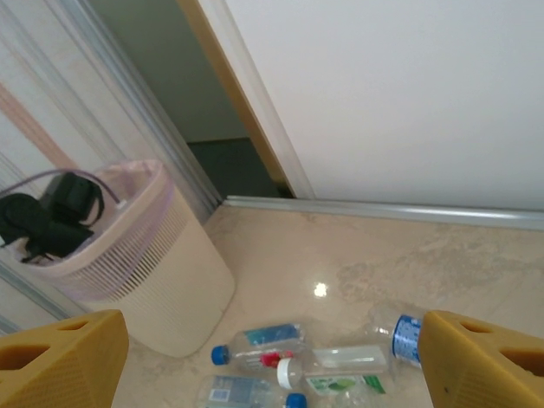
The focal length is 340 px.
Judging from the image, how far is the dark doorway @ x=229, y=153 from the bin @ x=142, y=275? 105.0 inches
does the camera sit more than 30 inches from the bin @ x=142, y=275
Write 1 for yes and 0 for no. 0
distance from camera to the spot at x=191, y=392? 22.4 inches
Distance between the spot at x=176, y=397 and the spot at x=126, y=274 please 9.6 inches
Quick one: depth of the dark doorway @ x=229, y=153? 122.6 inches
